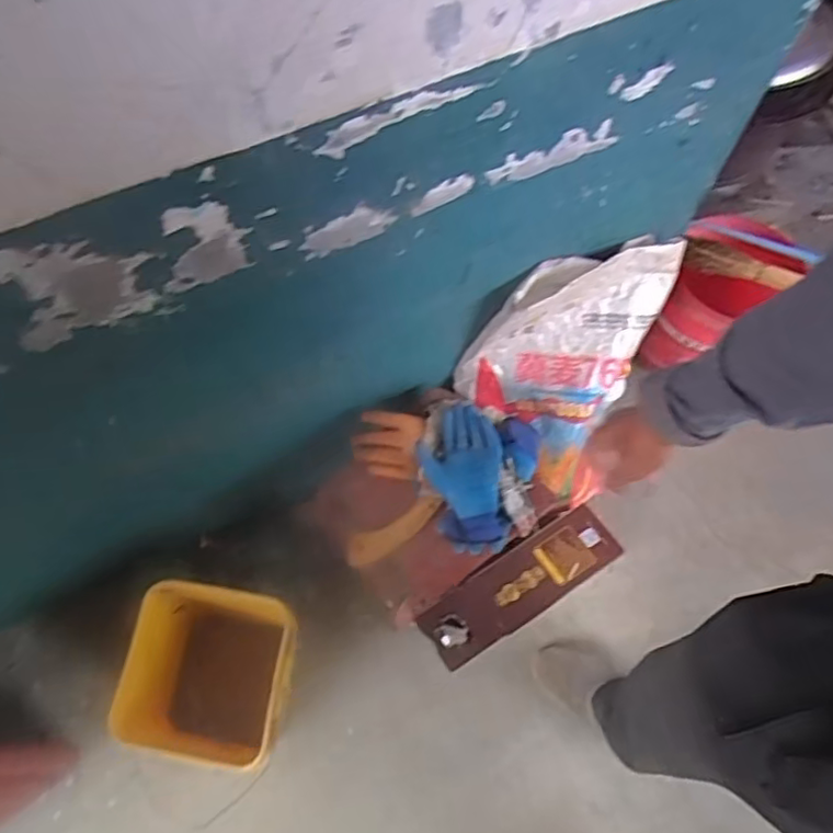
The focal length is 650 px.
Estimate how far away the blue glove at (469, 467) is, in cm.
98.1
